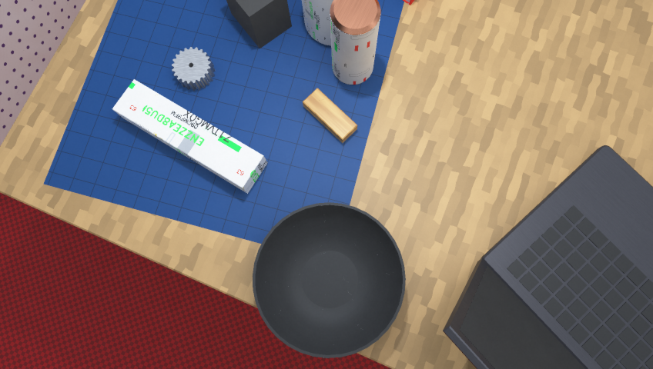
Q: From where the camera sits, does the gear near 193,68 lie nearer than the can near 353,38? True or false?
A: false
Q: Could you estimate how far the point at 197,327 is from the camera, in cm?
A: 119.3cm
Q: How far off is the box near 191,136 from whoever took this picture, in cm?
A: 59.6cm
